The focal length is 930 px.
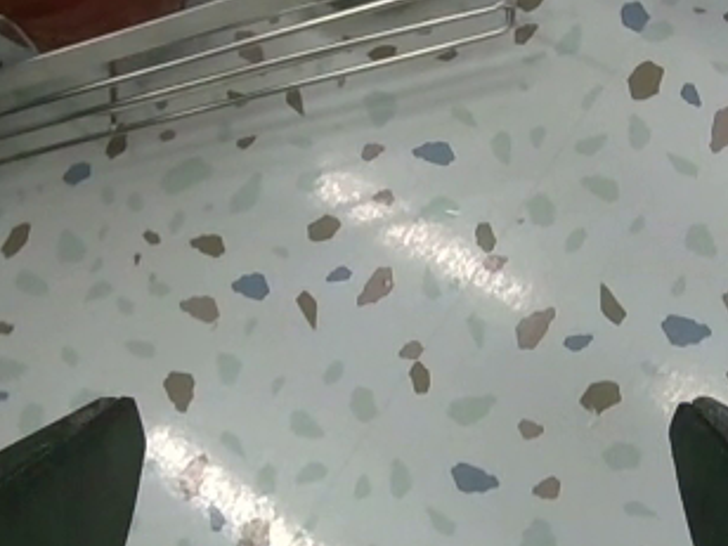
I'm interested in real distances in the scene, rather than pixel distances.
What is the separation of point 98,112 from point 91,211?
0.052 meters

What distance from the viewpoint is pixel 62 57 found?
36.1cm

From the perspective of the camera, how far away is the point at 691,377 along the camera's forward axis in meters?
0.357

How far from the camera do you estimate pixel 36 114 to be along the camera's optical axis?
1.646ft

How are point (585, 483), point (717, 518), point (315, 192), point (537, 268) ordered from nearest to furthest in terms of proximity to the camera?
1. point (717, 518)
2. point (585, 483)
3. point (537, 268)
4. point (315, 192)

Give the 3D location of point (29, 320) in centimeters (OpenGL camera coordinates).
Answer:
(-16.3, -2.3, -46.2)

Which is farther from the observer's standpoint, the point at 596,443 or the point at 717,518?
the point at 596,443

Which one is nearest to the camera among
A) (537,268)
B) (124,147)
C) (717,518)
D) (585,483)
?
(717,518)

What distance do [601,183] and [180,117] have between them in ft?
0.687

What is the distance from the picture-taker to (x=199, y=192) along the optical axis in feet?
1.491

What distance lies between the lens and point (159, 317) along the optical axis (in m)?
0.439

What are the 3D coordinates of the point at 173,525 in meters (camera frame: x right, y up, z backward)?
(-0.082, -0.110, -0.404)

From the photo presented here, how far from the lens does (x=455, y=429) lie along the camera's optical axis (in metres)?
0.379

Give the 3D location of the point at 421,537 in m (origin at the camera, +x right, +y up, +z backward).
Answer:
(0.023, -0.107, -0.370)

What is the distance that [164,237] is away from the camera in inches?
17.83

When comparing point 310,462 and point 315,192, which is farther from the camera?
point 315,192

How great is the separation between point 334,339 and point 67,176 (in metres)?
0.175

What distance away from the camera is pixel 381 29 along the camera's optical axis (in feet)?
1.482

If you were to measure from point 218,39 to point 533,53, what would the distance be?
162mm

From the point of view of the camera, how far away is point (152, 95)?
0.478m

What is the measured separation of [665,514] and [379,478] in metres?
0.115

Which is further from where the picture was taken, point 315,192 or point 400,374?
point 315,192

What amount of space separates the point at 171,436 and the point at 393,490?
4.21 inches
